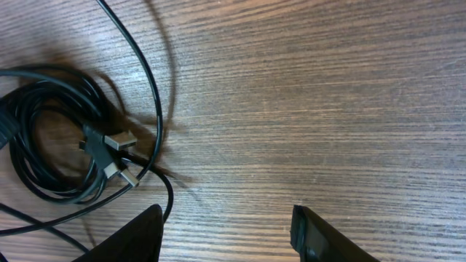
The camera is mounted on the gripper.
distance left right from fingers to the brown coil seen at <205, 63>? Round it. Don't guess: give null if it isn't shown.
null

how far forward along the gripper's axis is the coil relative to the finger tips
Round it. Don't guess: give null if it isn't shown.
9 cm

